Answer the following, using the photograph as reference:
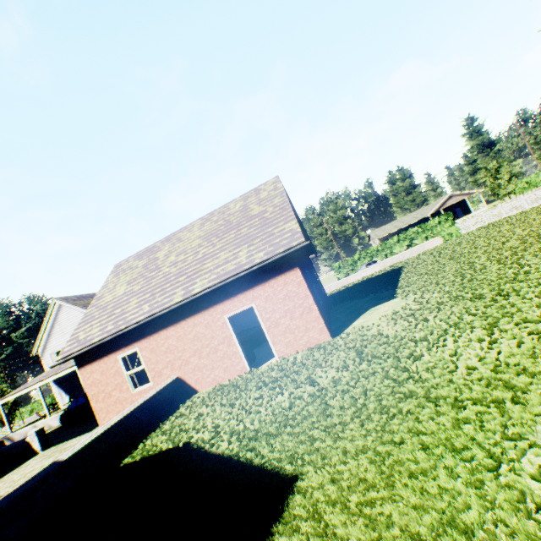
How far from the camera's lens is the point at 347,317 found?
11453mm

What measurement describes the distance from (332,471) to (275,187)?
40.5ft

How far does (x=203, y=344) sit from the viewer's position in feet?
33.3

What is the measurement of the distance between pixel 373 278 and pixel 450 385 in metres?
16.1

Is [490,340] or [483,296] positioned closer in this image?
[490,340]

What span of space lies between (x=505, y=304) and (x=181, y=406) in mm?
9438

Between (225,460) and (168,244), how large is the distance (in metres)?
12.3

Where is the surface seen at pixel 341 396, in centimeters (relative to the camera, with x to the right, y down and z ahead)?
(126, 225, 482)

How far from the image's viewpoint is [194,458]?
5.18m

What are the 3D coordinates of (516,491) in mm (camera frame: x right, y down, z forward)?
(1947, 1752, 2145)

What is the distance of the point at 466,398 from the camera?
3.44 m

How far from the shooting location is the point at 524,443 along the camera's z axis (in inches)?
101

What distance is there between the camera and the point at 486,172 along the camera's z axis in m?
31.2

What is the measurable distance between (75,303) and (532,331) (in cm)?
3582

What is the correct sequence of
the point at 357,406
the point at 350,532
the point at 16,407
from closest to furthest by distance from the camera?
the point at 350,532 < the point at 357,406 < the point at 16,407

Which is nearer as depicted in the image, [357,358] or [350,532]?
[350,532]

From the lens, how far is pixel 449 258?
13695 mm

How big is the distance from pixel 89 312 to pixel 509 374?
15.6m

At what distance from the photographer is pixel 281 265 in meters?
9.48

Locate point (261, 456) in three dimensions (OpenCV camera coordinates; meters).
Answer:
(-0.14, 2.85, 4.13)

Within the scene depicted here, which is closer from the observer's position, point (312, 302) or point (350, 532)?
point (350, 532)

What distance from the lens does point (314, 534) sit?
2.54 metres

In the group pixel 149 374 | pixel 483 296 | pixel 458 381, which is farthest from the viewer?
pixel 149 374
